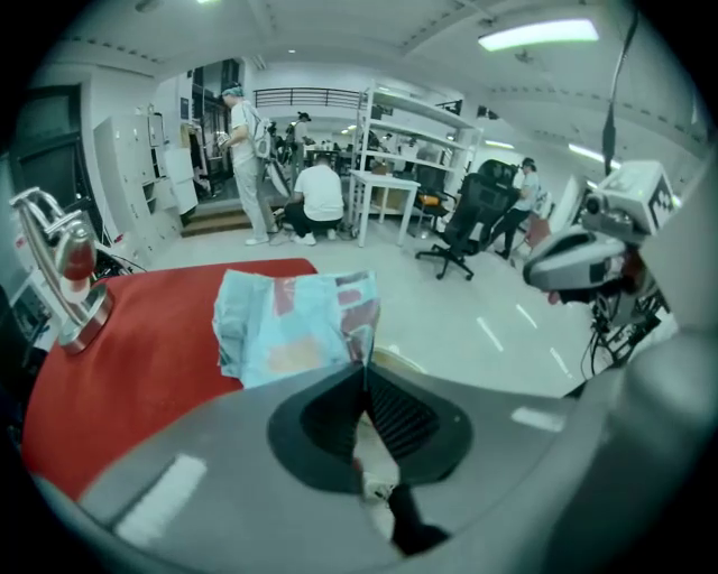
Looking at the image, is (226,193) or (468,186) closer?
(468,186)

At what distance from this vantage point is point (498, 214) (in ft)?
3.662

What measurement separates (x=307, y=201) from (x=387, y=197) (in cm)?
147.9

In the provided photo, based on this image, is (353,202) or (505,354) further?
(353,202)

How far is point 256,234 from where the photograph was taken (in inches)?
67.10

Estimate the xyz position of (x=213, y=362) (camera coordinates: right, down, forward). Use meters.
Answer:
(-0.146, 0.082, 0.125)

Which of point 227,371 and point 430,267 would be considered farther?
point 430,267

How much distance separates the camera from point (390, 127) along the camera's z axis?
1.788 meters

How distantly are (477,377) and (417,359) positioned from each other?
0.430 metres

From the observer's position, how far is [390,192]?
2.475 m

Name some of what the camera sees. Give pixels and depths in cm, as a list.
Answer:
- wrapper (294, 325): 13.1 cm

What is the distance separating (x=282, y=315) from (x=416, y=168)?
2727 mm

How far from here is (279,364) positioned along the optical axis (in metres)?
0.117

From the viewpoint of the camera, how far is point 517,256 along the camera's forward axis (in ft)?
8.217

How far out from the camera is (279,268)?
246 mm

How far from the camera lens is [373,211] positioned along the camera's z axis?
2.534m

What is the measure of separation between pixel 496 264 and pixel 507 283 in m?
0.461

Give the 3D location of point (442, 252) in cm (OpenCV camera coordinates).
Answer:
(90.6, -29.9, 177.3)
